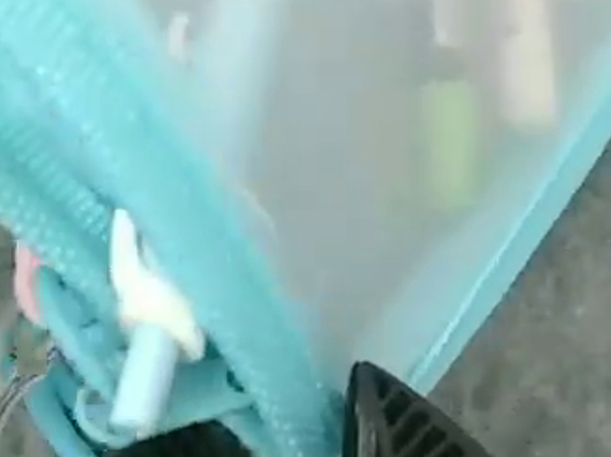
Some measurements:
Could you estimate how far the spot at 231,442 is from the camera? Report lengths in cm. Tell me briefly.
The camera sees the spot at 231,442 at a depth of 12 cm.
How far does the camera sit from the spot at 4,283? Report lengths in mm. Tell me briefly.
The z-distance from the camera to the spot at 4,283 is 192 mm.
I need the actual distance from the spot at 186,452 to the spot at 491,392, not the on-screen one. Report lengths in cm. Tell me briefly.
The spot at 186,452 and the spot at 491,392 sit about 11 cm from each other.
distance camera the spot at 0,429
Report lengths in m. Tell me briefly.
Relative to the camera, the spot at 0,429 sits at a depth of 0.19 m.
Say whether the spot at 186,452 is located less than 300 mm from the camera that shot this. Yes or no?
Yes.
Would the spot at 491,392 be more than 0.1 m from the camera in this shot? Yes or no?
Yes.
